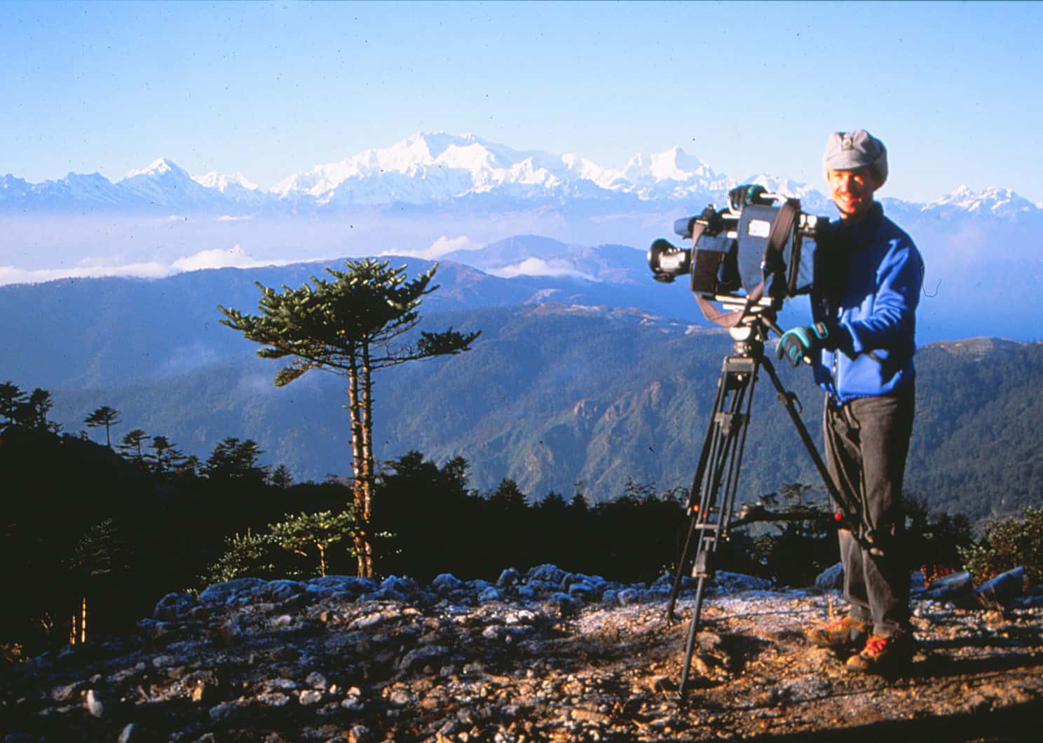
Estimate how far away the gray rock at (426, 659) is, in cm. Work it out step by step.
Opposite edges: (398, 663), (448, 649)
True size ≈ 34.6 cm
Size in pixels = sqrt((448 - 398)^2 + (663 - 649)^2) = 52 px
Focal length ≈ 750 px
Distance = focal length * true size / size in pixels = 750 * 34.6 / 52 = 499.0 cm
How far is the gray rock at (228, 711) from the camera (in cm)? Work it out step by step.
Opposite edges: (208, 715), (245, 706)
True size ≈ 21.6 cm
Size in pixels = sqrt((245 - 208)^2 + (715 - 706)^2) = 38 px
Distance = focal length * true size / size in pixels = 750 * 21.6 / 38 = 426.3 cm
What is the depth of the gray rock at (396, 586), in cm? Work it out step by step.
Opposite edges: (380, 581), (417, 587)
True size ≈ 35.2 cm
Size in pixels = sqrt((417 - 380)^2 + (587 - 581)^2) = 37 px
Distance = focal length * true size / size in pixels = 750 * 35.2 / 37 = 713.5 cm
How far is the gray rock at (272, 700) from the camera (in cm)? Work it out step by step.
Opposite edges: (258, 699), (290, 699)
True size ≈ 19.1 cm
Size in pixels = 290 - 258 = 32 px
Distance = focal length * true size / size in pixels = 750 * 19.1 / 32 = 447.7 cm
